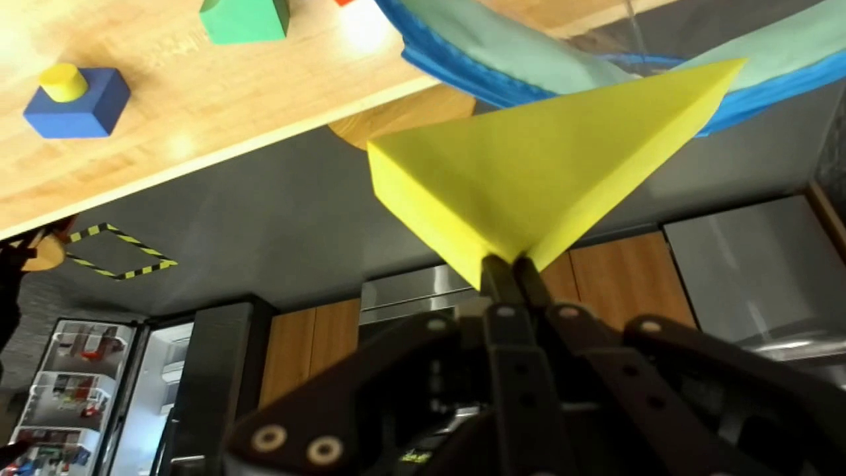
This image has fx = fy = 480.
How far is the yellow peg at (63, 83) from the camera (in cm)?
48.0
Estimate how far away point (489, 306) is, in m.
0.130
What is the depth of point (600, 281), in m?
2.265
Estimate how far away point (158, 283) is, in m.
2.990
